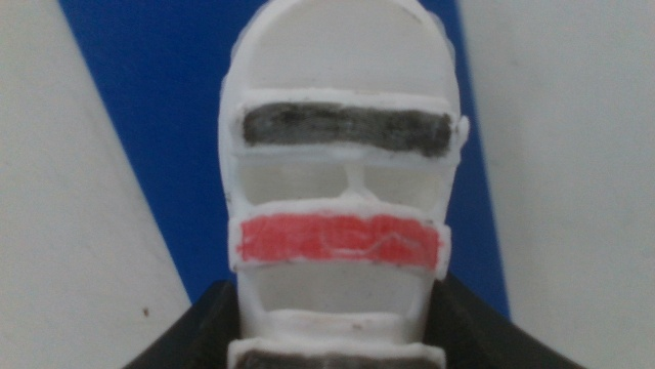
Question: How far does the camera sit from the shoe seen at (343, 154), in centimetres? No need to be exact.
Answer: About 9 centimetres.

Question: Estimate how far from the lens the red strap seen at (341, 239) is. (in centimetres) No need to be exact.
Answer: The depth is 8 centimetres.

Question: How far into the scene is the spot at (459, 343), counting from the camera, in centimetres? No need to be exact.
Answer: Maybe 9 centimetres.

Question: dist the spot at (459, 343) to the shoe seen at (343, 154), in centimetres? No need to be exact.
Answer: Estimated: 5 centimetres.

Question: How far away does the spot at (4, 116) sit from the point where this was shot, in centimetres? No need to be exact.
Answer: Roughly 12 centimetres from the viewpoint.

